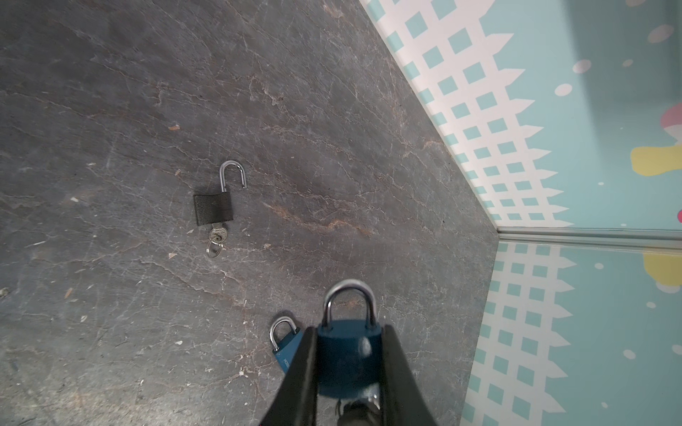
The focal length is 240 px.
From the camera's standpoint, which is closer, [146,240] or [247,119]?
[146,240]

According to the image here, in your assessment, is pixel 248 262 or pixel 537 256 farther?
pixel 537 256

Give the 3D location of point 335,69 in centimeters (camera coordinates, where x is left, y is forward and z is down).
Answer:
(1.5, 34.5, -18.4)

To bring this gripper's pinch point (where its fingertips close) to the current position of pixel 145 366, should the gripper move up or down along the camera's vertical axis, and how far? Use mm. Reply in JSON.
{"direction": "down", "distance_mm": 80}

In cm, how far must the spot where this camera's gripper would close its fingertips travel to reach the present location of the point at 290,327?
21.8

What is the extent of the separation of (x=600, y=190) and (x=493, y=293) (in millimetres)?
332

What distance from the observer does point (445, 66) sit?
443 mm

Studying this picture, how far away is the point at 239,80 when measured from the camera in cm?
26.3

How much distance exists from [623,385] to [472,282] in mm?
281

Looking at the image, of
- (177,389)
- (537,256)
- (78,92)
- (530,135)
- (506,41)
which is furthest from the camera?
(537,256)

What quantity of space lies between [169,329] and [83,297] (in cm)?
6.6

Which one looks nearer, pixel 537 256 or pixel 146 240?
pixel 146 240

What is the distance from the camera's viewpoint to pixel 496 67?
408 mm

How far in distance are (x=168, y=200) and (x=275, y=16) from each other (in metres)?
0.24

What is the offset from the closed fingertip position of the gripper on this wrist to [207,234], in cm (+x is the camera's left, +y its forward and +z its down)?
(13.8, 14.4, -2.4)

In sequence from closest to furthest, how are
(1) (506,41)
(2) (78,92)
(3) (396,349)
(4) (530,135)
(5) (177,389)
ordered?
1. (3) (396,349)
2. (2) (78,92)
3. (5) (177,389)
4. (1) (506,41)
5. (4) (530,135)

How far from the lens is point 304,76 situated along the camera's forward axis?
31.5 centimetres

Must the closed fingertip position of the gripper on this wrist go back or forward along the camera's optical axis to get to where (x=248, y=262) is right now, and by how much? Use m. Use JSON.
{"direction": "forward", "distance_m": 0.168}

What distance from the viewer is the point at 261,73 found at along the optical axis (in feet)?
0.92

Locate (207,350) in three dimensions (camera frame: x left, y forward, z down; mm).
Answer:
(136, 235, 134)

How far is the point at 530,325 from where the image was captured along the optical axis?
1.890 feet

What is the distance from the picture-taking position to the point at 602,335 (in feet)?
1.60

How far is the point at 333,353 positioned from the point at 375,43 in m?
0.44

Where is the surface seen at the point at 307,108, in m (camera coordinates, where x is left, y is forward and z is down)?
(0.050, 0.315, -0.120)

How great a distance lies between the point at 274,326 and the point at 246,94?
247mm

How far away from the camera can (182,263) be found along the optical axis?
0.23 meters

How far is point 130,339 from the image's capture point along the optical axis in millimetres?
201
